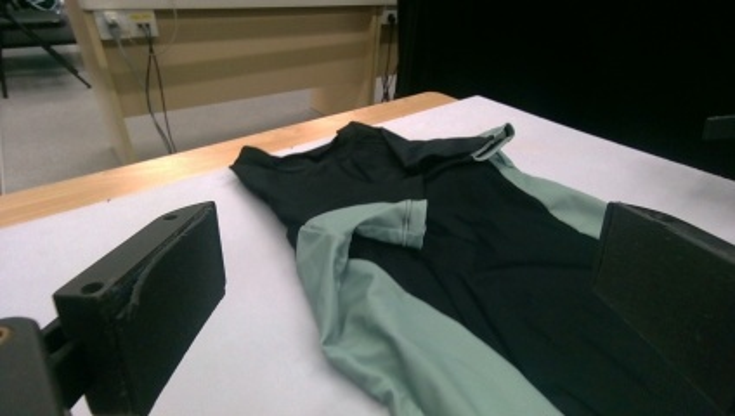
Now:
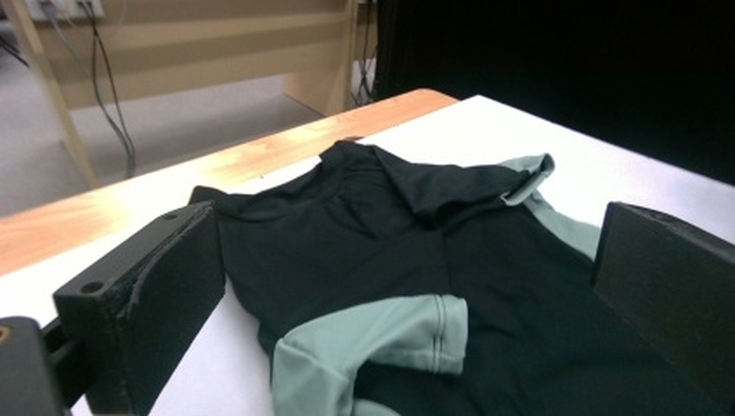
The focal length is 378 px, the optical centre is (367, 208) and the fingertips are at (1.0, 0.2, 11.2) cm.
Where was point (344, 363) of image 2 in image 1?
[342, 229]
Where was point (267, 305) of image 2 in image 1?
[295, 210]
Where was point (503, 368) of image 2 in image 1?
[457, 257]
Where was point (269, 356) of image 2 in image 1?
[294, 243]
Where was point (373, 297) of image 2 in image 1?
[365, 201]
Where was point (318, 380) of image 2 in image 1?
[325, 241]
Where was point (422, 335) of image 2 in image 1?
[394, 217]
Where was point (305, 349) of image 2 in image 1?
[318, 228]
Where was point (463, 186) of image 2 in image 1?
[444, 148]
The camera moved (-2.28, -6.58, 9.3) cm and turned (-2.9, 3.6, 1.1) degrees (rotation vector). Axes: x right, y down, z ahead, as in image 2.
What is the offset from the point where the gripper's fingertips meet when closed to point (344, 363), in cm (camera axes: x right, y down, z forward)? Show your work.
In image 1: (342, 229)
Lens distortion: small
Corrected for the turn = (342, 229) rotated by (2.9, -3.6, -1.1) degrees = (318, 211)
Parallax in y = 211 - 363 = -152 px
Pixels from centre = 211 - 208 = 3 px
Depth = (focal length × move down - pixels from centre × move ahead) / parallax = (378 × (-6.58) - 3 × 9.3) / (-152) = (-2487.24 - 27.9) / (-152) = -2515.14 / (-152) = 16.5 cm
Right of the camera = (x - centre x) × depth / focal length = (344 - 367) × 16.5 / 378 = -1.0 cm
Down from the camera = (y - centre y) × depth / focal length = (363 - 208) × 16.5 / 378 = 6.8 cm
From the fingertips = (right, down, depth) - fingertips = (-1.0, 6.8, 16.5) - (1.0, 0.2, 11.2) = (-2.0, 6.6, 5.3) cm
Would closing now pinch that exact spot? no
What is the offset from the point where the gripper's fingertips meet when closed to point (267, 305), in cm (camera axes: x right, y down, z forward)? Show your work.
In image 1: (295, 210)
Lens distortion: small
Corrected for the turn = (295, 210) rotated by (2.9, -3.6, -1.1) degrees = (270, 192)
Parallax in y = 192 - 305 = -113 px
Pixels from centre = 192 - 208 = -16 px
Depth = (focal length × move down - pixels from centre × move ahead) / parallax = (378 × (-6.58) - (-16) × 9.3) / (-113) = (-2487.24 - (-148.8)) / (-113) = -2338.44 / (-113) = 20.7 cm
Right of the camera = (x - centre x) × depth / focal length = (267 - 367) × 20.7 / 378 = -5.5 cm
Down from the camera = (y - centre y) × depth / focal length = (305 - 208) × 20.7 / 378 = 5.3 cm
From the fingertips = (right, down, depth) - fingertips = (-5.5, 5.3, 20.7) - (1.0, 0.2, 11.2) = (-6.5, 5.1, 9.5) cm
Would closing now pinch that exact spot? no
